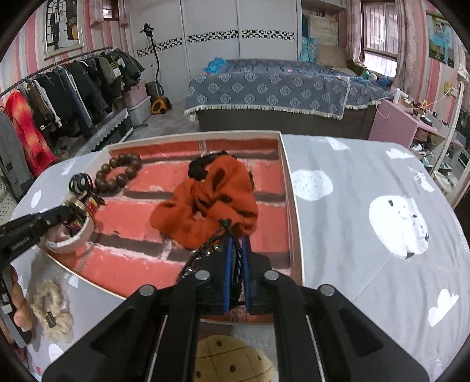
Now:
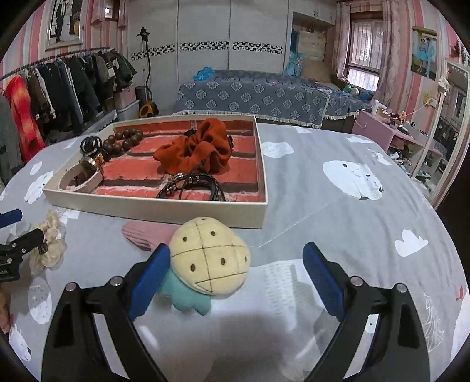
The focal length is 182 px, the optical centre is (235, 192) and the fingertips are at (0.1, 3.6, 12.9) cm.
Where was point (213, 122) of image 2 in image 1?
[229, 168]
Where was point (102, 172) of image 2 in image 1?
[95, 222]
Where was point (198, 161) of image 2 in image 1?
[213, 232]
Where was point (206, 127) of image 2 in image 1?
[219, 176]
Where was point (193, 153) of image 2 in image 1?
[205, 217]
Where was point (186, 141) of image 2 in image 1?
[192, 192]
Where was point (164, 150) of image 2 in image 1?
[165, 213]
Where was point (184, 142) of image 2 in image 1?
[190, 193]
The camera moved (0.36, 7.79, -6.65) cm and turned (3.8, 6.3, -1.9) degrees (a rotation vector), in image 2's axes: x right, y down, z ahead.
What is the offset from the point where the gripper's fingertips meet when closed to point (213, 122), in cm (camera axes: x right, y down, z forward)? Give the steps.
Same point in image 1: (229, 168)
Lens distortion: too large to triangulate
Estimated depth ≈ 22.0 cm
Right of the camera ≈ -2.8 cm
Down from the camera ≈ -9.1 cm
From the fingertips = (right, down, depth) - fingertips = (-2.8, -9.1, 22.0) - (0.1, 3.6, 12.9) = (-2.9, -12.7, 9.1) cm
If I closed now, would that point be between the fingertips? no
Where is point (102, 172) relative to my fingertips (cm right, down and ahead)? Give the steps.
Same point in image 1: (95, 222)
Lens distortion: too large to triangulate
Estimated depth ≈ 21.6 cm
Right of the camera ≈ -19.8 cm
Down from the camera ≈ -3.0 cm
From the fingertips = (right, down, depth) - fingertips = (-19.8, -3.0, 21.6) - (0.1, 3.6, 12.9) = (-19.9, -6.6, 8.7) cm
If I closed now, would that point be between the fingertips? no
